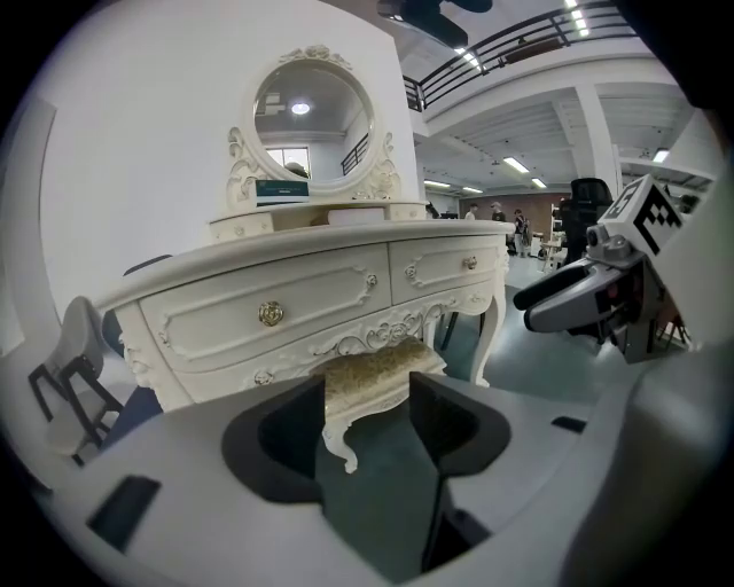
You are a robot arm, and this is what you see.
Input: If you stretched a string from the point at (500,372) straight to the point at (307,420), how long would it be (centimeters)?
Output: 80.9 centimeters.
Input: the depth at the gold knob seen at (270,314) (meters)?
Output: 0.157 meters.
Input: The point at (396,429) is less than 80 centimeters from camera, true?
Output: Yes.
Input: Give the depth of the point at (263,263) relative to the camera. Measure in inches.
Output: 5.7 inches.
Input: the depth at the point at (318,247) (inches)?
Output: 6.5 inches.
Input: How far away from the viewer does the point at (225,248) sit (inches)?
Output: 4.7 inches.
